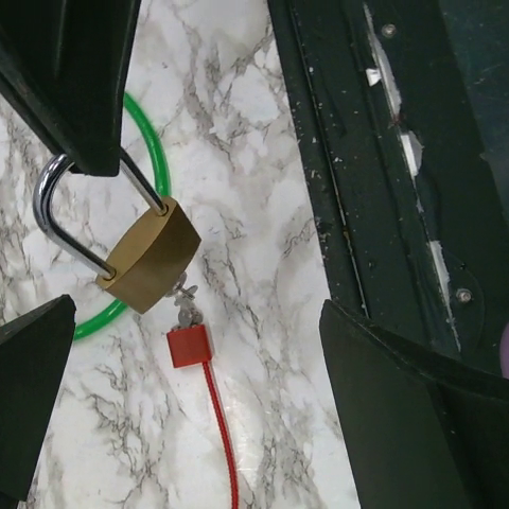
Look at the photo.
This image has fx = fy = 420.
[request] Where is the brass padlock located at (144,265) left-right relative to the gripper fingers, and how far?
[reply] left by 0.027 meters
